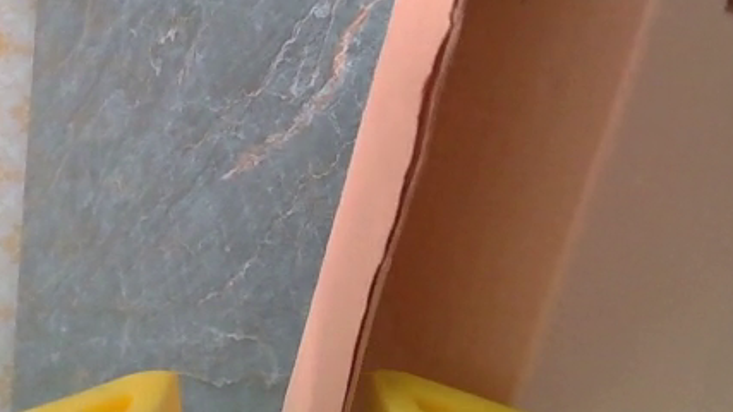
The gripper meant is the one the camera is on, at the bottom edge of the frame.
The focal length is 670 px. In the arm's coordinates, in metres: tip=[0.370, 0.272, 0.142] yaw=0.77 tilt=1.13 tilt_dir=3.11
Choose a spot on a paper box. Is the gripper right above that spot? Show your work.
Paper box: at (570, 239)
Going straight down, the gripper lands at: (694, 365)
Error right in the image ≈ 0.032 m, after correcting for the viewing angle (in raw pixels, the point is left of the landing spot)
Error up in the image ≈ 0.021 m
Image right, in the arm's axes = (cos(yaw), sin(yaw)) = (cos(0.77), sin(0.77)) = (0.718, 0.696)
Image up, in the arm's axes = (-sin(yaw), cos(yaw)) = (-0.696, 0.718)
Move = error right × image right + error up × image up = 0.032 × (0.718, 0.696) + 0.021 × (-0.696, 0.718) = (0.008, 0.037) m
New position = tip + move = (0.370, 0.272) + (0.008, 0.037) = (0.378, 0.309) m
Length of the move = √(0.008² + 0.037²) = 0.038 m
Lined up (within 0.02 m)? 0.038 ≥ 0.02, so no
